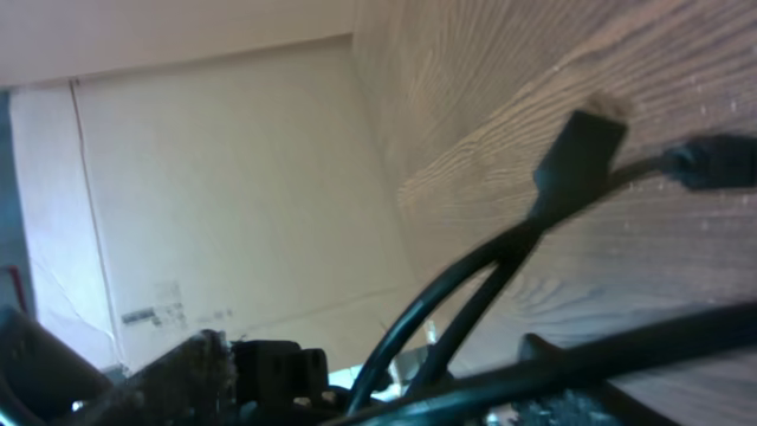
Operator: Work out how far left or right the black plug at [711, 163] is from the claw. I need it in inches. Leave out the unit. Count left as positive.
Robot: -6.3
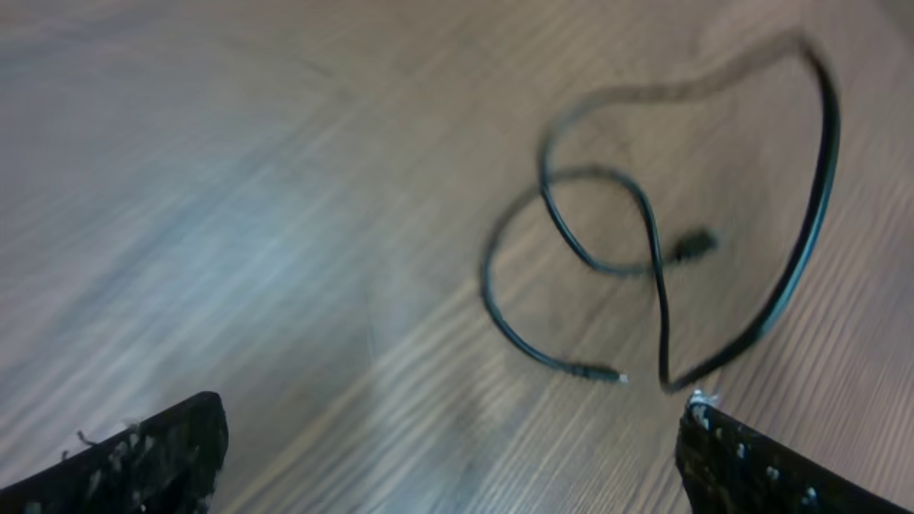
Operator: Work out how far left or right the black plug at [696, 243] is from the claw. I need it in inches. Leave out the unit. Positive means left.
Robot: -6.6
